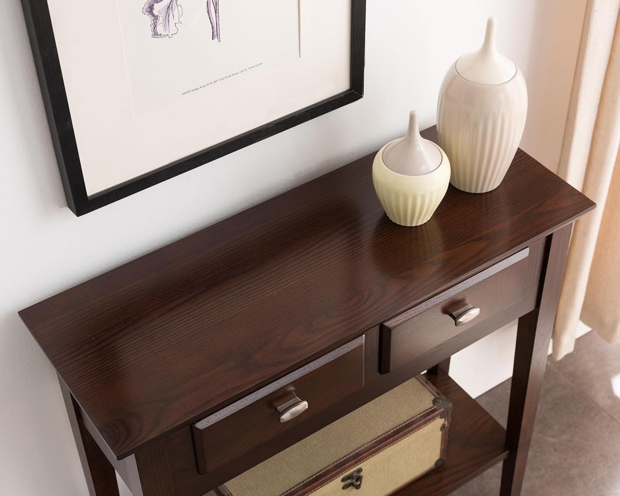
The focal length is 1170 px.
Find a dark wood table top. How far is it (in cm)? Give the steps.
Location: (271, 293)
Endpoints: (58, 371), (566, 184)
Apparent size = sqrt((566 - 58)^2 + (371 - 184)^2) = 541 px
Physical size: about 91.6 cm
Depth = focal length * physical size / apparent size = 1170 * 91.6 / 541 = 198.1 cm
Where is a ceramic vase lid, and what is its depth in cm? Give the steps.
Location: (487, 61)
Endpoints: (480, 84), (494, 18)
Apparent size = sqrt((494 - 480)^2 + (84 - 18)^2) = 67 px
Physical size: about 11.6 cm
Depth = focal length * physical size / apparent size = 1170 * 11.6 / 67 = 202.6 cm
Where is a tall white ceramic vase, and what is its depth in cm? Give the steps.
Location: (482, 115)
Endpoints: (474, 192), (490, 17)
Apparent size = sqrt((490 - 474)^2 + (192 - 17)^2) = 176 px
Physical size: about 30.6 cm
Depth = focal length * physical size / apparent size = 1170 * 30.6 / 176 = 203.4 cm
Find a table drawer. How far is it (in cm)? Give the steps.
Location: (279, 408)
Endpoints: (196, 456), (363, 358)
Apparent size = sqrt((363 - 196)^2 + (456 - 358)^2) = 194 px
Physical size: about 31.4 cm
Depth = focal length * physical size / apparent size = 1170 * 31.4 / 194 = 189.4 cm
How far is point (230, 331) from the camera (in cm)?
190.7
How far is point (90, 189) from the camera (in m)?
1.903
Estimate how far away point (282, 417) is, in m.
1.892
